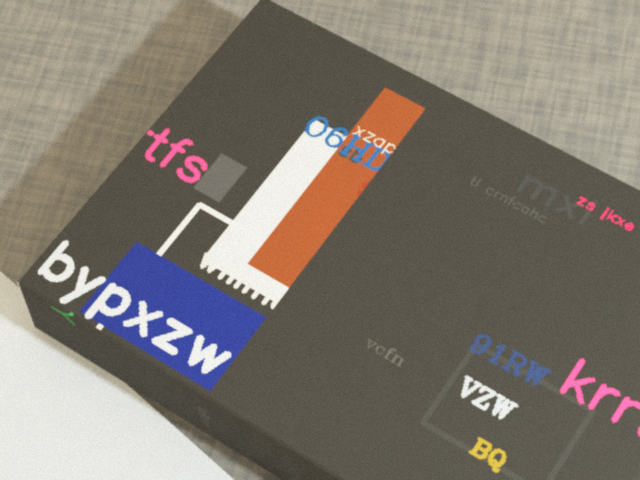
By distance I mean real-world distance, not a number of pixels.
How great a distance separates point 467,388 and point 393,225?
6.6cm

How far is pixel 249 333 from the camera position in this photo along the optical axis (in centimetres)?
53.8

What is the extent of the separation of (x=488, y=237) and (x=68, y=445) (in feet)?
0.526

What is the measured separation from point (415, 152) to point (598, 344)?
96mm

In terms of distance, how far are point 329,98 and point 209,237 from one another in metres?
0.071

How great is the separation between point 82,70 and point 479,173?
6.69 inches

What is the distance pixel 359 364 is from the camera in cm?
53.1

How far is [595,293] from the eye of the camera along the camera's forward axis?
54.3 centimetres

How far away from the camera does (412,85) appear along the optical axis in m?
0.588

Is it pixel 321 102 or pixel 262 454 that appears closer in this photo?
pixel 262 454

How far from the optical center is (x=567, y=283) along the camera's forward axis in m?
0.545

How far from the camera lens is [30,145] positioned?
0.619 meters

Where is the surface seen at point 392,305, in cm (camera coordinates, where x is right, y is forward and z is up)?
(2.4, 54.2, -2.2)

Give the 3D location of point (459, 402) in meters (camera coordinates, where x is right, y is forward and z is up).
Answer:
(0.045, 0.523, -0.052)

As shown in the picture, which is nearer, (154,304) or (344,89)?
(154,304)

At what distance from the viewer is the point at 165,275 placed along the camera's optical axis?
1.803 ft

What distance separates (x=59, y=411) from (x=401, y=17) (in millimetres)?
211

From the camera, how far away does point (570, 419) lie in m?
0.519

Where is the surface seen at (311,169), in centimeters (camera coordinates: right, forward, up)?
(-0.3, 57.0, 2.5)

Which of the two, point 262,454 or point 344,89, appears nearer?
point 262,454

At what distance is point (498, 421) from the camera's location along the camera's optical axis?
20.45 inches
